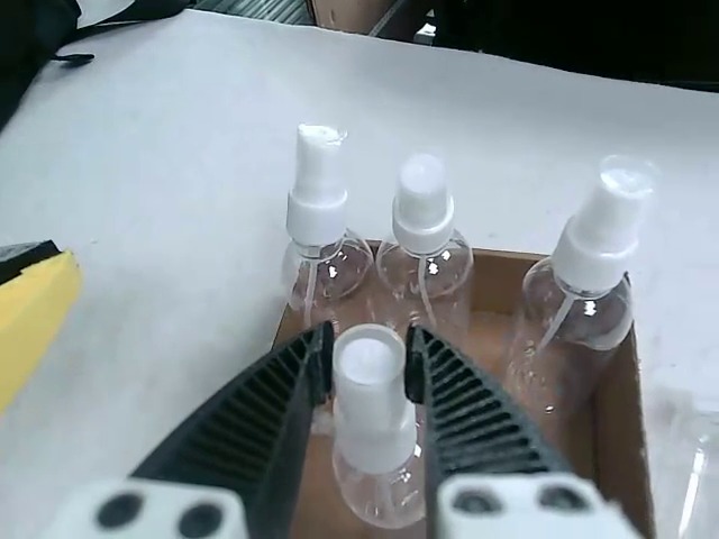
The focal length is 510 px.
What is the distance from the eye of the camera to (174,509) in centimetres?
7.0

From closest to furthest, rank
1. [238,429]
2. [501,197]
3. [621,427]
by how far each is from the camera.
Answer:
[238,429]
[621,427]
[501,197]

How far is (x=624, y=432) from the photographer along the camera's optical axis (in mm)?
225

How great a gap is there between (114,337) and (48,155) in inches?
8.51

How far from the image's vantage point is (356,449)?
0.436 ft

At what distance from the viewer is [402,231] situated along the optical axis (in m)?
0.170

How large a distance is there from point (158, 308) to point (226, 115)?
202 mm

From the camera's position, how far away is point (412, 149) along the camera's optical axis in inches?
16.01

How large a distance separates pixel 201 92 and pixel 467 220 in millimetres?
287

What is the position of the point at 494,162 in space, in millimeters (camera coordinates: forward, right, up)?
(391, 99, 83)

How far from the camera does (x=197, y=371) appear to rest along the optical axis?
305mm

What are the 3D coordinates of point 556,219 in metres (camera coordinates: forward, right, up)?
(0.353, 0.132, 0.035)

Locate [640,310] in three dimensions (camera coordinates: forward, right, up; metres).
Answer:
(0.306, 0.165, -0.024)

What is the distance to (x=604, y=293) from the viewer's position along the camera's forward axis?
0.173 metres

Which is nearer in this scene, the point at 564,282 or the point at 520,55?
the point at 564,282

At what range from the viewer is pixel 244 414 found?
9.6 centimetres

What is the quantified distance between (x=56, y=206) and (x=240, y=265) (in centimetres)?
17.1

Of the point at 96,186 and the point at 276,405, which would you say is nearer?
the point at 276,405

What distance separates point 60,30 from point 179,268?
0.367 meters

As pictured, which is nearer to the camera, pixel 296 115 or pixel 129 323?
pixel 129 323

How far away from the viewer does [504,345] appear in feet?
0.967

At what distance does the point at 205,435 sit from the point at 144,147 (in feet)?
1.325

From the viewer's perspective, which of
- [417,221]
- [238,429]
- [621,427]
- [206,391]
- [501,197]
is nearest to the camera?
[238,429]
